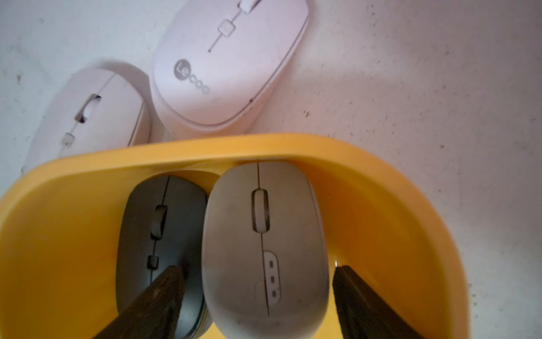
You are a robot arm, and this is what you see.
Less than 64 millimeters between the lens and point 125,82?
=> no
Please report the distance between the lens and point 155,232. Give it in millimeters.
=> 105
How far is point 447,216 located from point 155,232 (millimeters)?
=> 171
